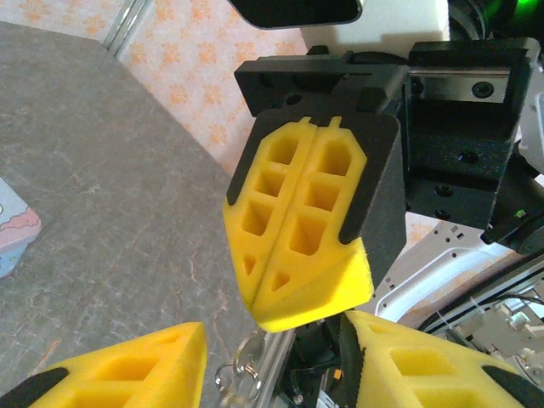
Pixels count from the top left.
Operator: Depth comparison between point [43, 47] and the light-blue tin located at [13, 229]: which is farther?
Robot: Point [43, 47].
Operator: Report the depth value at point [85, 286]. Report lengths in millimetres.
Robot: 373 mm.
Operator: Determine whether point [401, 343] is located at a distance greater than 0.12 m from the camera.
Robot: No.
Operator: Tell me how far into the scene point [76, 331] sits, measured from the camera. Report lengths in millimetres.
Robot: 335 mm.
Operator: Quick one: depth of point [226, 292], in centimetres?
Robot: 52.4 cm.
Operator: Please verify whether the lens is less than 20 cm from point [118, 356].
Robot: Yes.
